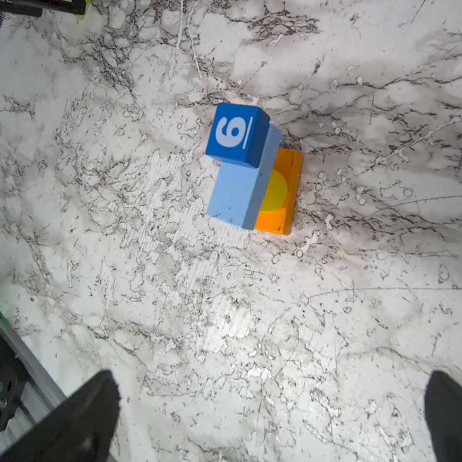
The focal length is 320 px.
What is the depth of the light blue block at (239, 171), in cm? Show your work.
Physical size ≈ 3.1 cm
Opposite edges: (220, 165), (268, 180)
Apparent size = √((268 − 220)² + (180 − 165)²) = 50 px
Depth = focal length × physical size ÷ apparent size = 320 × 3.1 ÷ 50 = 19.8 cm
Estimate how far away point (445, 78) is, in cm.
20.1
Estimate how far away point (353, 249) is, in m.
0.21
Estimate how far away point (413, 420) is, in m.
0.19
